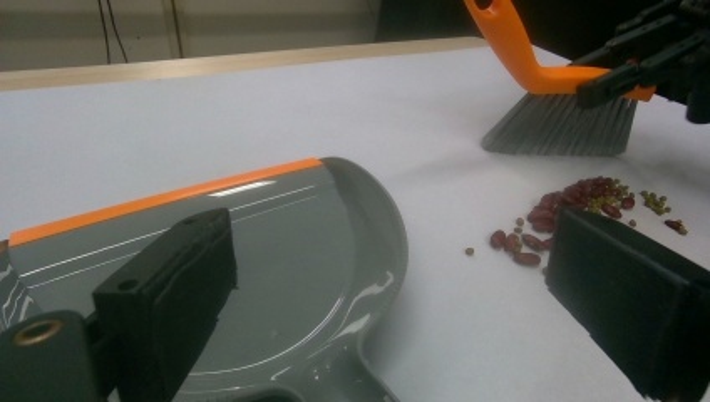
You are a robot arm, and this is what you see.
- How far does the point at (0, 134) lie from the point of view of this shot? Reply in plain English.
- The point at (0, 134) lies at roughly 24.6 cm from the camera.
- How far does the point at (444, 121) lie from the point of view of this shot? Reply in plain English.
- The point at (444, 121) lies at roughly 35.5 cm from the camera.
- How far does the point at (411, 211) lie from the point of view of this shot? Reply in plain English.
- The point at (411, 211) lies at roughly 24.4 cm from the camera.
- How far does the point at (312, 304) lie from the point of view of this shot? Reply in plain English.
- The point at (312, 304) lies at roughly 17.9 cm from the camera.
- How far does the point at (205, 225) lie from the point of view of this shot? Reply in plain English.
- The point at (205, 225) lies at roughly 8.3 cm from the camera.
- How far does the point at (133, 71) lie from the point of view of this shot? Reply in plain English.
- The point at (133, 71) lies at roughly 39.0 cm from the camera.
